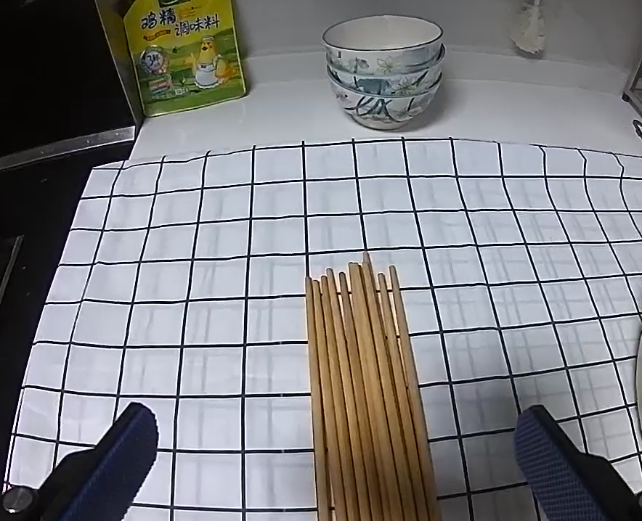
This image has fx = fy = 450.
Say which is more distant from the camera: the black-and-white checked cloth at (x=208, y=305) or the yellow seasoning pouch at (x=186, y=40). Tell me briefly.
Probably the yellow seasoning pouch.
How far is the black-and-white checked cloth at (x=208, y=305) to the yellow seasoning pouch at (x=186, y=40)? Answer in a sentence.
My estimate is 0.311m.
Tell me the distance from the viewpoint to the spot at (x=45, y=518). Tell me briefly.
Around 0.058m.
